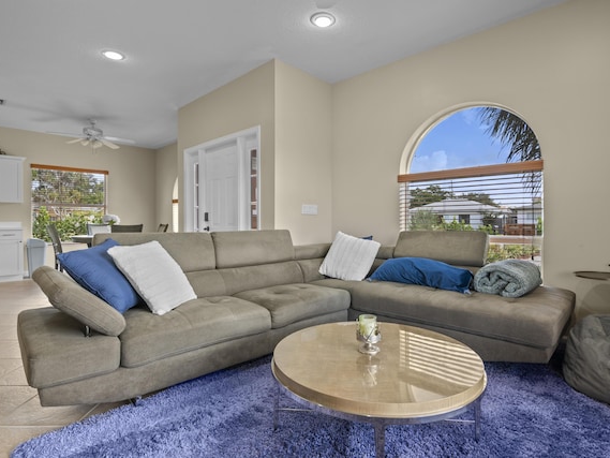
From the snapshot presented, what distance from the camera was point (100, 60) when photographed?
389cm

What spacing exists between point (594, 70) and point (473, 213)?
1.48 meters

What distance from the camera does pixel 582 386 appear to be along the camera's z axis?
187cm

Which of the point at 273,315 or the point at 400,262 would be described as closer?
the point at 273,315

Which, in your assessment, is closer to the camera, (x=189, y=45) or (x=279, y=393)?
(x=279, y=393)

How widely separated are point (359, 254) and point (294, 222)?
3.49ft

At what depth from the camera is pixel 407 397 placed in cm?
119

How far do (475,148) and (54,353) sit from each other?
3866 millimetres

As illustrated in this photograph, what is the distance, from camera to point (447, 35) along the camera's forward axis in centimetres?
332

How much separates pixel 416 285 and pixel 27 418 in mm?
2602

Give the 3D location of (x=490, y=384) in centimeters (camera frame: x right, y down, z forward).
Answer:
(112, 94, 202)

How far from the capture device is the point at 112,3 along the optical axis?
2885mm

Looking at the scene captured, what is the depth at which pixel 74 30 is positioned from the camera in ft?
10.8

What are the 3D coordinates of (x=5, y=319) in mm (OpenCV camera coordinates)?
(-3092, 933, 3669)

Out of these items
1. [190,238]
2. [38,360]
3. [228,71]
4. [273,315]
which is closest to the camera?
[38,360]

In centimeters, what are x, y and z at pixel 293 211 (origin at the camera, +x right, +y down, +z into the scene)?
(-13, -20, 406)

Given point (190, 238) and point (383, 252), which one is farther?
point (383, 252)

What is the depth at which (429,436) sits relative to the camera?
153cm

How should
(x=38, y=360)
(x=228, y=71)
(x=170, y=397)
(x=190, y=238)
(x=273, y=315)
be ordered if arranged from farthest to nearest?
1. (x=228, y=71)
2. (x=190, y=238)
3. (x=273, y=315)
4. (x=170, y=397)
5. (x=38, y=360)

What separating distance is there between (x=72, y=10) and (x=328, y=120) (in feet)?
9.14

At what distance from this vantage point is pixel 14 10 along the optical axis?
9.74 ft

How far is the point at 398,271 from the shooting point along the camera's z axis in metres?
3.00

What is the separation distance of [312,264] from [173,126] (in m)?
4.46
